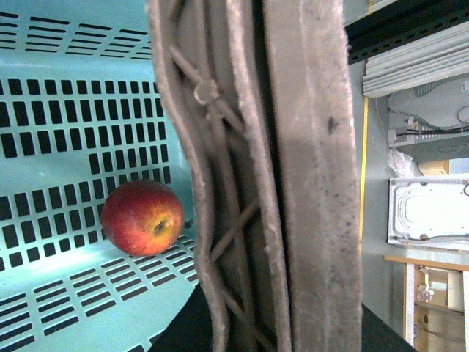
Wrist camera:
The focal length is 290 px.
Sweeping sideways from the photo's centre, which direction gets you to the edge without ever passing the apple, right or left?
Answer: right
To slide the apple to the nearest side edge of the photo, which way should it move, left or right?
Answer: left
